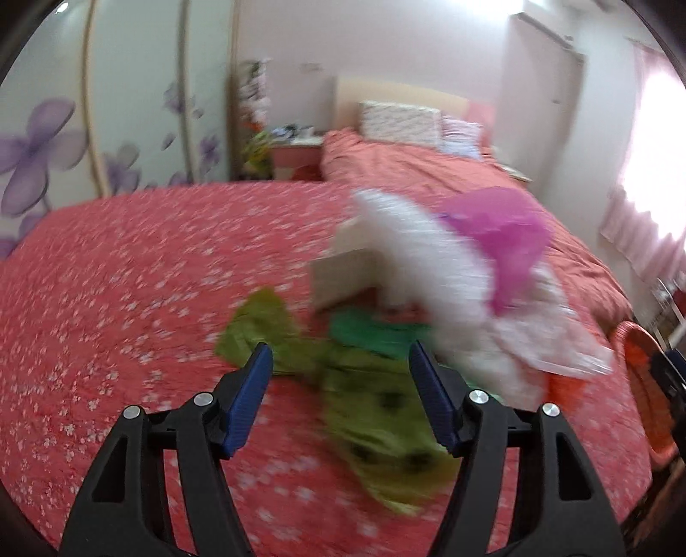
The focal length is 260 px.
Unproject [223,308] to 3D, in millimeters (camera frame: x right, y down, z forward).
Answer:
(-103, 24, 214)

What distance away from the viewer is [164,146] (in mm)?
1051

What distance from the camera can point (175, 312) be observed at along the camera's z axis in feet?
0.662

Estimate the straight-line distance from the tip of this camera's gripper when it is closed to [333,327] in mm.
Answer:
66

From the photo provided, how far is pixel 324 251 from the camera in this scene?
0.289 m

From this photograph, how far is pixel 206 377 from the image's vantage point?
0.162 m

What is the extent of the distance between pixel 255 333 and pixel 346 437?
10.2 centimetres

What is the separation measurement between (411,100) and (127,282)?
2318 millimetres

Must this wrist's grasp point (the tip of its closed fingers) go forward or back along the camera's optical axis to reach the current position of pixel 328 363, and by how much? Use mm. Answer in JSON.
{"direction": "forward", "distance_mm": 40}

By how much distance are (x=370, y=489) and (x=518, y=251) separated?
22.9cm

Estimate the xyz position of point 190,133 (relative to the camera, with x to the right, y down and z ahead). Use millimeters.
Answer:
(-925, -902, 1235)

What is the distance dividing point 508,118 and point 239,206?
2812 mm

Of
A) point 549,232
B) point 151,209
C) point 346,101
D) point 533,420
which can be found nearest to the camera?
point 533,420

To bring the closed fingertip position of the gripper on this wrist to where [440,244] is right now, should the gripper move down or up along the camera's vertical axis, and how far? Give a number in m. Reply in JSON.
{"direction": "up", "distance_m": 0.056}

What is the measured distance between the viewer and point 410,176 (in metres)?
1.299

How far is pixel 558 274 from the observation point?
0.307 metres

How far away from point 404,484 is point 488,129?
2.724 meters

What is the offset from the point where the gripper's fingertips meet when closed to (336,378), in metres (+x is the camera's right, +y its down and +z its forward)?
(-0.003, 0.027, 0.029)

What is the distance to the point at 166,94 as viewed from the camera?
90.2 centimetres

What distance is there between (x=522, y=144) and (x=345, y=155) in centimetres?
208.1

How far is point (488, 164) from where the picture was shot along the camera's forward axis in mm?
1811

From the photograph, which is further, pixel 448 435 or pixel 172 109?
pixel 172 109

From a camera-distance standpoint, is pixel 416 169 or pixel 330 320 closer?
pixel 330 320

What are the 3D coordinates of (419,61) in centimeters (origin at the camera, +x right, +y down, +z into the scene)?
(66.7, -187.4, 160.0)

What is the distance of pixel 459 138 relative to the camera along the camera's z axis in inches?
73.41

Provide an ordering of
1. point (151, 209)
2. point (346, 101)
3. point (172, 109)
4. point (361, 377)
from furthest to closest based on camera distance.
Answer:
1. point (346, 101)
2. point (172, 109)
3. point (151, 209)
4. point (361, 377)

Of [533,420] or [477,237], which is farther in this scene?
[477,237]
